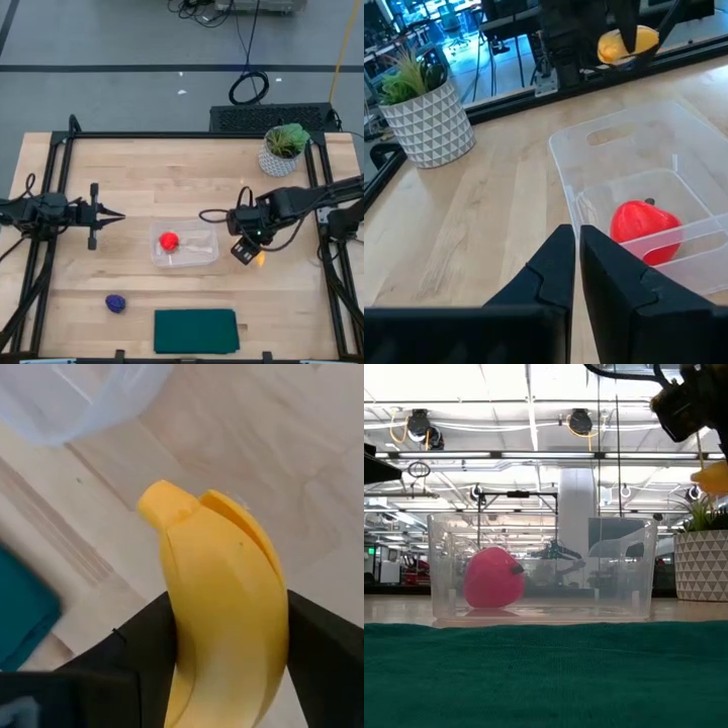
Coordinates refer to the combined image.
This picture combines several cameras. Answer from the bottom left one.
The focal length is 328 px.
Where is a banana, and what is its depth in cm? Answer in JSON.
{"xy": [223, 629], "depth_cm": 8.3}
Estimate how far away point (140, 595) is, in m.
0.261
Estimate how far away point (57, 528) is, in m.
0.256
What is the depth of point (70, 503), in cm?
24.7
